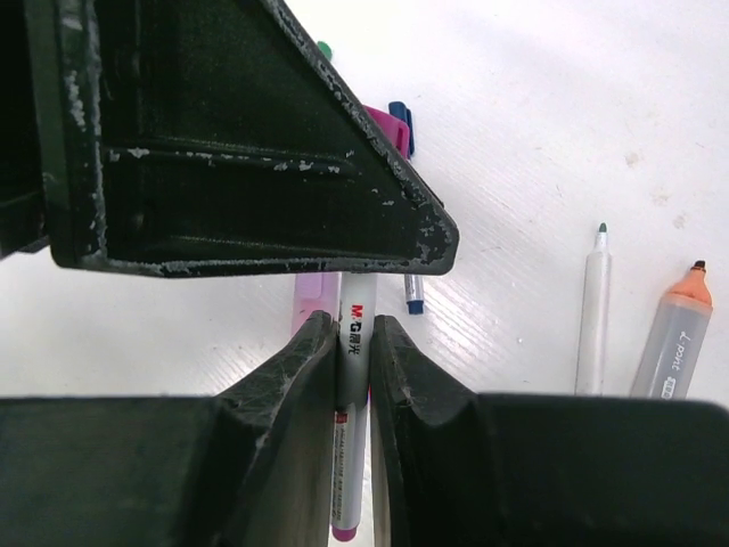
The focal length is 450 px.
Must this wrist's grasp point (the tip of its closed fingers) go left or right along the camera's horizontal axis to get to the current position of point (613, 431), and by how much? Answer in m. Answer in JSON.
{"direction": "right", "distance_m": 0.021}

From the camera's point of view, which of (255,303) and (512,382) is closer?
(512,382)

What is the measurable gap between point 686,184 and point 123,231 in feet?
0.994

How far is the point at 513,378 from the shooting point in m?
0.255

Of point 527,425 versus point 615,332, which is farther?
point 615,332

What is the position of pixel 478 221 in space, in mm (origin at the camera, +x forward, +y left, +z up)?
(278, -73, 30)

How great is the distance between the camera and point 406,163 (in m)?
0.101

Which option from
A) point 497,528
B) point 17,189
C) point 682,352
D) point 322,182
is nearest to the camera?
point 497,528

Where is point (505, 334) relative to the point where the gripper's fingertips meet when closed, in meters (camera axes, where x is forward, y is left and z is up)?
(0.112, -0.086, -0.019)

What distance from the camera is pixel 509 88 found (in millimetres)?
295

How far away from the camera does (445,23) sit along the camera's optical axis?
31.4cm

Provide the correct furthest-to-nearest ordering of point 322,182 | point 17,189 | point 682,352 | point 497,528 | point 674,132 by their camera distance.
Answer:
point 674,132
point 682,352
point 322,182
point 17,189
point 497,528

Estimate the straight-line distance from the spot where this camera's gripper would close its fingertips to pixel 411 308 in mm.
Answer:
121

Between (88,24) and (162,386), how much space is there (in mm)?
258

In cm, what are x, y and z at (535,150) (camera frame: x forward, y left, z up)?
(28.3, -11.1, 7.6)

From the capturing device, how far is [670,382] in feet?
0.758

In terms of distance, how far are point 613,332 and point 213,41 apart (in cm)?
25.3

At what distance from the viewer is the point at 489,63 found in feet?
0.991

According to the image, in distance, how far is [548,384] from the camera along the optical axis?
251 millimetres

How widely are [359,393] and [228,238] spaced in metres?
0.063

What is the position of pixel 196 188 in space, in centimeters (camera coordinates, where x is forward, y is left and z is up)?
(9.2, 3.4, 1.7)

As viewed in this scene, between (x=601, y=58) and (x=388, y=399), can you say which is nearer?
(x=388, y=399)

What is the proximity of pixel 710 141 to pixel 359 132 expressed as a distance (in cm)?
27.7

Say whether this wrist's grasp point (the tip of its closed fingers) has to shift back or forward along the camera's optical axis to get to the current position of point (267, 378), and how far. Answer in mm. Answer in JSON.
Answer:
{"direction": "back", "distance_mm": 61}

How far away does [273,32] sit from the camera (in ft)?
0.281

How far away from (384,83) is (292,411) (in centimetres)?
28.6

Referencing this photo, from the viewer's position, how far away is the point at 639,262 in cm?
25.9
